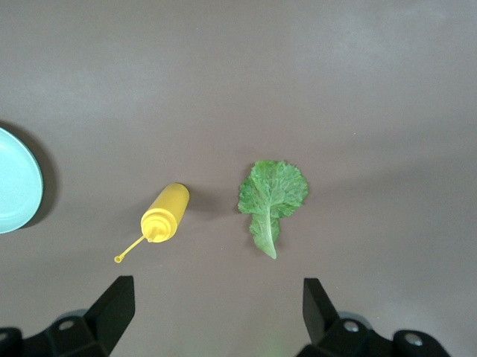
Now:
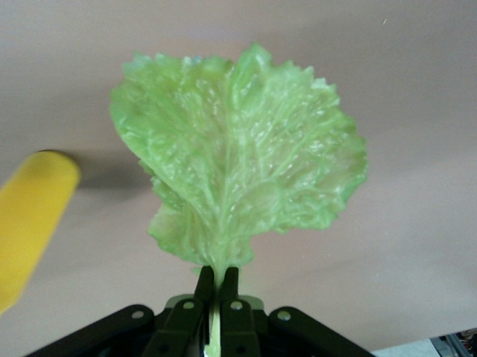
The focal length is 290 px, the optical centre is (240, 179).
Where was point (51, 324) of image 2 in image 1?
hidden
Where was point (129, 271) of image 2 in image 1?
[192, 281]
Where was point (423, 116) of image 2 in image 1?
[386, 184]
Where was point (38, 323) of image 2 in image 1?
hidden
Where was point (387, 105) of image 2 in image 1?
[363, 176]
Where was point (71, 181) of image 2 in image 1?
[187, 198]
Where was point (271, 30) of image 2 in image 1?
[299, 132]
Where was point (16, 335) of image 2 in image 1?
hidden
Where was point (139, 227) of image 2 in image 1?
[209, 243]
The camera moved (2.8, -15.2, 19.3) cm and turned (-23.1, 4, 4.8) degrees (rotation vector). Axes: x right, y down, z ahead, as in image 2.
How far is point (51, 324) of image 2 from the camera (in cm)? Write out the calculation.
Match in image 1: hidden, so can't triangulate
Depth by eye ≈ 45.3 cm
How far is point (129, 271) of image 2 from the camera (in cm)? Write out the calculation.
Match in image 1: (192, 281)
Lens distortion: small
Without the rotation = (192, 281) rotated by (23.1, -4, -4.8) degrees = (178, 165)
Disparity in y = 165 - 271 = -106 px
Pixels from centre = 165 - 179 = -14 px
Depth = (focal length × move down - pixels from centre × move ahead) / disparity = (290 × (-15.2) - (-14) × 19.3) / (-106) = (-4408 - (-270.2)) / (-106) = -4137.8 / (-106) = 39.0 cm
